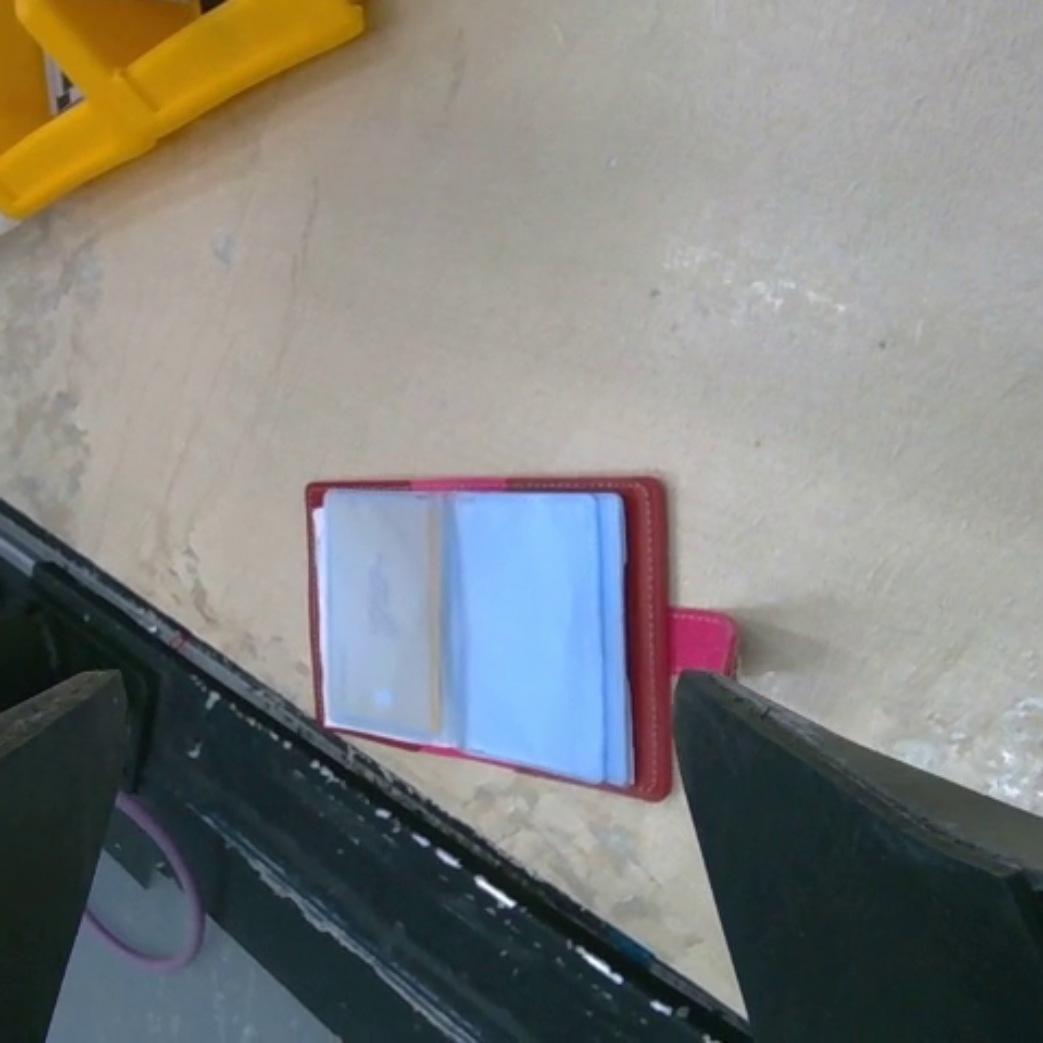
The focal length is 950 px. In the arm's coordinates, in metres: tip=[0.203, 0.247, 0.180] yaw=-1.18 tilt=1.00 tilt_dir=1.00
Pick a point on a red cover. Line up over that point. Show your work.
Red cover: at (661, 629)
Going straight down, the gripper lands at: (783, 601)
Gap right in the picture ≈ -0.036 m
Gap up in the picture ≈ -0.011 m
Picture right, in the arm's axes = (cos(yaw), sin(yaw)) = (cos(-1.18), sin(-1.18)) = (0.381, -0.925)
Picture up, in the arm's axes = (-sin(yaw), cos(yaw)) = (0.925, 0.381)
Move = gap right * picture right + gap up * picture up = -0.036 * (0.381, -0.925) + (-0.011) * (0.925, 0.381) = (-0.024, 0.029) m
Goal = tip + move = (0.203, 0.247) + (-0.024, 0.029) = (0.179, 0.276) m
Length of the move = sqrt((-0.024)^2 + 0.029^2) = 0.038 m
Lined up before moving (within 0.02 m)? 0.038 >= 0.02, so no
